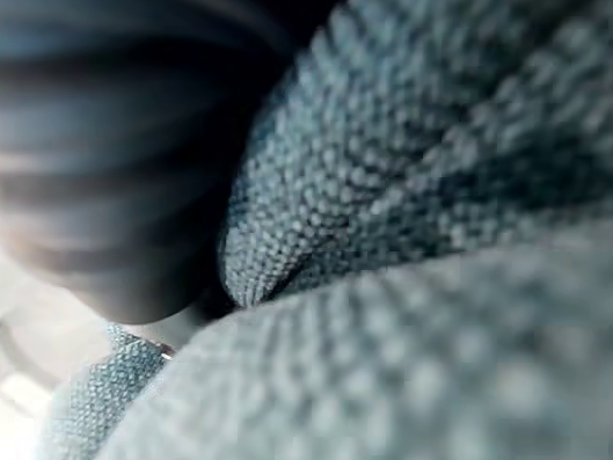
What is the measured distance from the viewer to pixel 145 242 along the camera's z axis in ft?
0.176

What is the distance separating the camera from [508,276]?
1.36 inches

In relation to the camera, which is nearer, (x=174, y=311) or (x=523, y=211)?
(x=523, y=211)

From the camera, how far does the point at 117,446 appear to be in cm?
4.3

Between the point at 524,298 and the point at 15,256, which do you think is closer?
the point at 524,298

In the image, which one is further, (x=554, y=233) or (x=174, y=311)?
(x=174, y=311)

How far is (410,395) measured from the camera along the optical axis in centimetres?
3.1

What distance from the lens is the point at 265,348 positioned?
0.040 meters

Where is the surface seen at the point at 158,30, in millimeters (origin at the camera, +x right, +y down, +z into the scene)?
(-16, -22, 40)

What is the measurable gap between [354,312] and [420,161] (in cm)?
2.1

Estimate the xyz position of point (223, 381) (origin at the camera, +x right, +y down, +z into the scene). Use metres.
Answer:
(-0.010, 0.017, 0.039)

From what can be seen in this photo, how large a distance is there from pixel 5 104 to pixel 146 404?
40 mm

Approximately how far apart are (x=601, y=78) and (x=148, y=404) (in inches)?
2.44

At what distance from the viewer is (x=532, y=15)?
36 mm

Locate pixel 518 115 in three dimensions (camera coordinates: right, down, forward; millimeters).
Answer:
(23, -13, 40)

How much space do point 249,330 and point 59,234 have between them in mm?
31

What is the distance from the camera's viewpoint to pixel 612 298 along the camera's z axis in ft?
0.097

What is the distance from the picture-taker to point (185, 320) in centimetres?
6.7

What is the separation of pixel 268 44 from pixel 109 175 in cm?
2.6

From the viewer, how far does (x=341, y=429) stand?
0.030m

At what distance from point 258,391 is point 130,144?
0.034 metres
